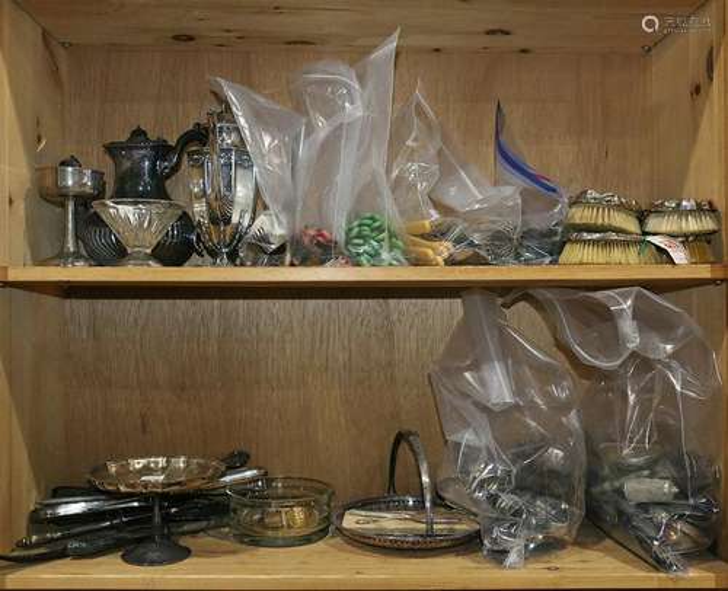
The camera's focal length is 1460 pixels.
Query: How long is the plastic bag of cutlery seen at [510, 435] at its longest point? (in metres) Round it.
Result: The longest measurement of the plastic bag of cutlery seen at [510, 435] is around 0.4 meters.
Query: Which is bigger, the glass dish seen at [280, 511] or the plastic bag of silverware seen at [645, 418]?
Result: When the plastic bag of silverware seen at [645, 418] is compared to the glass dish seen at [280, 511], the one with the greater longest dimension is the plastic bag of silverware.
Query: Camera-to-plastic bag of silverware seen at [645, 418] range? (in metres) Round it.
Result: Seen from the camera, the plastic bag of silverware seen at [645, 418] lies at a depth of 2.2 meters.
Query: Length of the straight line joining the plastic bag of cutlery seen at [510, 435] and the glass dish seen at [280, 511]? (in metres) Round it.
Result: Going straight from the plastic bag of cutlery seen at [510, 435] to the glass dish seen at [280, 511] covers 0.4 meters.
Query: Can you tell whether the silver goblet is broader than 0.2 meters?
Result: nope
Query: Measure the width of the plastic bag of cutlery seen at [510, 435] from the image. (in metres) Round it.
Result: The estimated width of the plastic bag of cutlery seen at [510, 435] is 0.2 meters.
